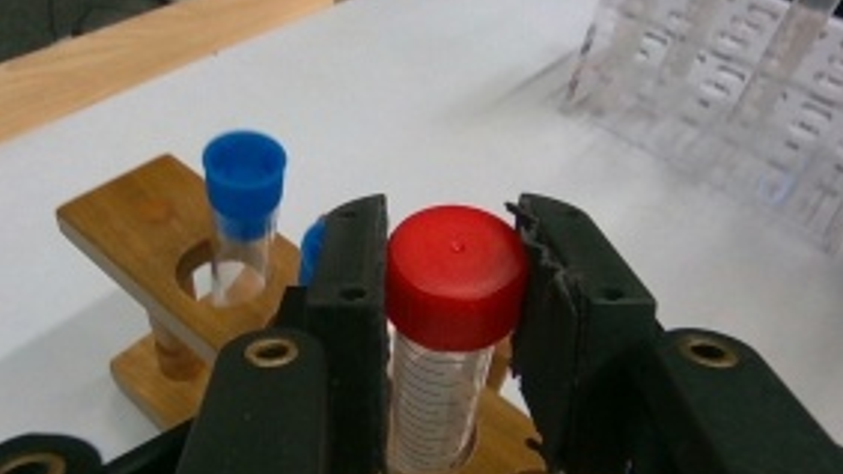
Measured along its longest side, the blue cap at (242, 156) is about 2 cm.
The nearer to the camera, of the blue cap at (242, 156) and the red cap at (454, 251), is the red cap.
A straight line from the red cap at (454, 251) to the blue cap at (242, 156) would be 6 cm long.
